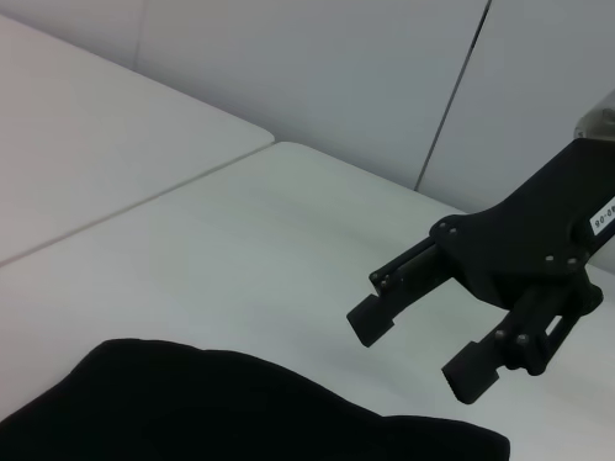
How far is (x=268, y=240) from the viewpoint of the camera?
2.059 ft

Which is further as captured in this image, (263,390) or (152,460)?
(263,390)

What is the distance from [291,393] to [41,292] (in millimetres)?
169

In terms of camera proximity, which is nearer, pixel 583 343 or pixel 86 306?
pixel 86 306

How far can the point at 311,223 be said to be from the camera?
0.69 m

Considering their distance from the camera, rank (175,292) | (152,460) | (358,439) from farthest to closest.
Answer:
(175,292) → (358,439) → (152,460)

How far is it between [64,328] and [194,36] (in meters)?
0.55

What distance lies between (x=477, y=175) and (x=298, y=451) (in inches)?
20.35

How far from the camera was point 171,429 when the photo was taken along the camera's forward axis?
1.266 feet

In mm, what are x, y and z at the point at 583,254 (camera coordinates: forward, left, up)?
(357, -130, -11)

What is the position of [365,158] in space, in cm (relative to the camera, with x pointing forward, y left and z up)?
(88.2, -6.8, 8.4)

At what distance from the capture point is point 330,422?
0.43m

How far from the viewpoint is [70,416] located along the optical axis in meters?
0.37

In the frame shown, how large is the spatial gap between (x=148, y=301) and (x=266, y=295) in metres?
0.09

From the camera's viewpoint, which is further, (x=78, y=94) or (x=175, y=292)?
(x=78, y=94)

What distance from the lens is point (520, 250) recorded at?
0.37m

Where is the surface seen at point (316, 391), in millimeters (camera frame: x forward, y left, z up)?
(451, -5, -98)

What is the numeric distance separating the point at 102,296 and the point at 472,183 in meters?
0.49

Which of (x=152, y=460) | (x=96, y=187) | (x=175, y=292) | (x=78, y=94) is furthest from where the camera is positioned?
(x=78, y=94)

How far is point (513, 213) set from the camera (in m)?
0.39

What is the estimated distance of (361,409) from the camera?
45.3 centimetres

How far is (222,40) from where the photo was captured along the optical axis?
35.36 inches

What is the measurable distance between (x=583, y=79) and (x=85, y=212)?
1.681 feet
